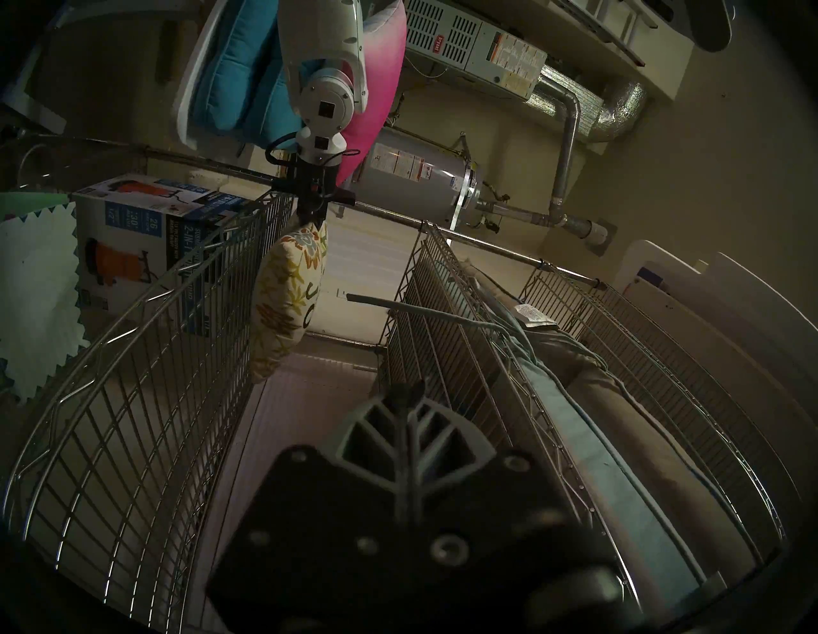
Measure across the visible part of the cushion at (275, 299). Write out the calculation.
True span ~ 10.5 cm
Edges: (253, 294), (314, 308)
Span in pixels = sqrt((314 - 253)**2 + (308 - 294)**2) = 63 px
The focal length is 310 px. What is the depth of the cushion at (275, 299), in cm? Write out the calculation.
Depth = focal length * true span / span in pixels = 310 * 10.5 / 63 = 51.7 cm
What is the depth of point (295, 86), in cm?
37.4
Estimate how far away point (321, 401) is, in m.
0.96
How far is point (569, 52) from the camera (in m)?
2.01
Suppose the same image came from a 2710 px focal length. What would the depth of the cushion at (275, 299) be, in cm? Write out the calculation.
Depth = focal length * true span / span in pixels = 2710 * 10.5 / 63 = 451.7 cm
